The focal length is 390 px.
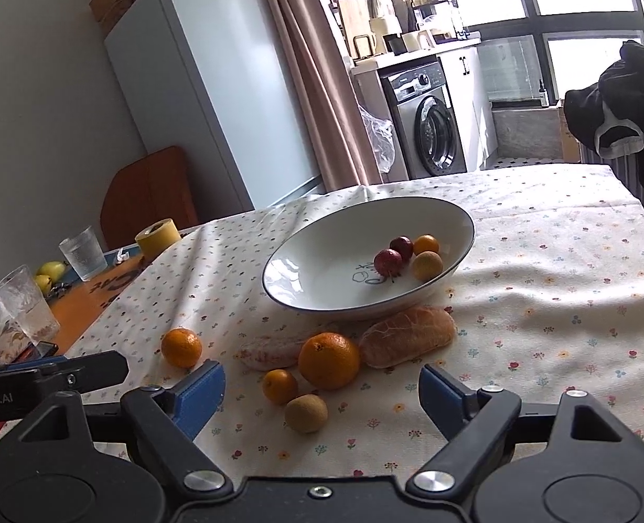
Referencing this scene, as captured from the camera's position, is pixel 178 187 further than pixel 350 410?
Yes

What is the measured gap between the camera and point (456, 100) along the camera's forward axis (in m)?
2.08

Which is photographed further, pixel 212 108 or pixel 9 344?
pixel 212 108

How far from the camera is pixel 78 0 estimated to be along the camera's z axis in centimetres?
106.5

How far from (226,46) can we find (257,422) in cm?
113.9

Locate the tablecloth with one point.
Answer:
(571, 306)

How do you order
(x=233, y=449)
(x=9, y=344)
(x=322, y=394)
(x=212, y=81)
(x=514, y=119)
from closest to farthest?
1. (x=233, y=449)
2. (x=322, y=394)
3. (x=9, y=344)
4. (x=212, y=81)
5. (x=514, y=119)

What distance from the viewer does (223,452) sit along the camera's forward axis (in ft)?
0.81

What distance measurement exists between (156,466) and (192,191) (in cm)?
136.5

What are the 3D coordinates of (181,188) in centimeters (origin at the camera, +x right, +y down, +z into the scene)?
(-45.1, -23.8, 119.1)

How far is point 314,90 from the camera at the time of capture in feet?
4.17

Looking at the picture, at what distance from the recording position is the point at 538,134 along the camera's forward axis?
2.34m

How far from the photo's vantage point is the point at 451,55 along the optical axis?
2.03 metres

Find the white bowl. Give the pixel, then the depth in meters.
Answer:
(309,291), 0.382 meters

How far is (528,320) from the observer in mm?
262

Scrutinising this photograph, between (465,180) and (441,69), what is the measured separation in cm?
176.1

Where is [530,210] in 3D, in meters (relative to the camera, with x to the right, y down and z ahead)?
(0.236, -0.059, 0.397)

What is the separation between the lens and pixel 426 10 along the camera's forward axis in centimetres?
238.0

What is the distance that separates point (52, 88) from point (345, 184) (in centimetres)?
118.9
